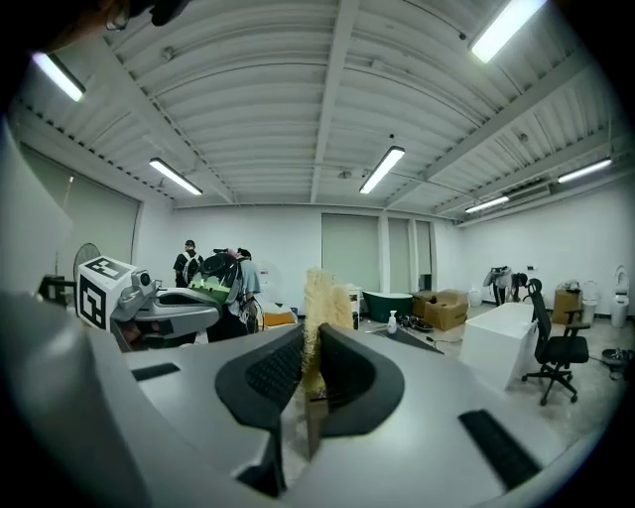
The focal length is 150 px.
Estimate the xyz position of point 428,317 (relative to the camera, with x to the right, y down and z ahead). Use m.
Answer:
(2.221, 1.394, 2.518)

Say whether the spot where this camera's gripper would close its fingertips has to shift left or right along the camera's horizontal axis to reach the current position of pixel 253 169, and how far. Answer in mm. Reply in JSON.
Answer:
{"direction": "left", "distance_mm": 1136}

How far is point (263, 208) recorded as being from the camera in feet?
11.236

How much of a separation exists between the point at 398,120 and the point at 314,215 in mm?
2602

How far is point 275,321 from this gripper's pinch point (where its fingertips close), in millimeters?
2782

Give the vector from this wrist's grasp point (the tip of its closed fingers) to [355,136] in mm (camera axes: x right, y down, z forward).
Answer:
(467, -1520, 1516)

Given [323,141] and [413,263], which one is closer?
[323,141]

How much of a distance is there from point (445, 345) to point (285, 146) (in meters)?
3.799

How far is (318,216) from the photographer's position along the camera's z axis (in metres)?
3.579

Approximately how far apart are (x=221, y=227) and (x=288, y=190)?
6.137ft

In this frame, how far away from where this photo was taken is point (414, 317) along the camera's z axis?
2.556 m

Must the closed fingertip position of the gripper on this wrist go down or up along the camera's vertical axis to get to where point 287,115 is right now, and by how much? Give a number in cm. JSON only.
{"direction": "up", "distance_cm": 155.2}

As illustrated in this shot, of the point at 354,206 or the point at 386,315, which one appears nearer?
the point at 386,315

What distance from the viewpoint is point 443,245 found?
3803 mm

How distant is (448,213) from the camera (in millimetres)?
3656

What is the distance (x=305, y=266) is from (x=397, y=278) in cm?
247.8

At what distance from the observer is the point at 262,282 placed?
116.43 inches

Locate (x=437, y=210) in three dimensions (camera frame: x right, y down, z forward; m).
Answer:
(3.343, -1.127, 3.552)

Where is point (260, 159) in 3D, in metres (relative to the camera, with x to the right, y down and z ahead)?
(-0.930, -1.426, 2.036)

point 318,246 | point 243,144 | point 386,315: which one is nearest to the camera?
point 243,144

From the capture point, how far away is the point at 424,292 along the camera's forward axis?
3318mm

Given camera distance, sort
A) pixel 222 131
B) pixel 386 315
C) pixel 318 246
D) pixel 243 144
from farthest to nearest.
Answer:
pixel 318 246
pixel 386 315
pixel 243 144
pixel 222 131

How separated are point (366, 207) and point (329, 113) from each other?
9.224 feet

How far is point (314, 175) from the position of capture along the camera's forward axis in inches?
90.10

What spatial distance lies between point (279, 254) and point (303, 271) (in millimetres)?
673

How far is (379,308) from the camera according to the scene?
2.923 metres

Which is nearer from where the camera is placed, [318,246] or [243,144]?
[243,144]
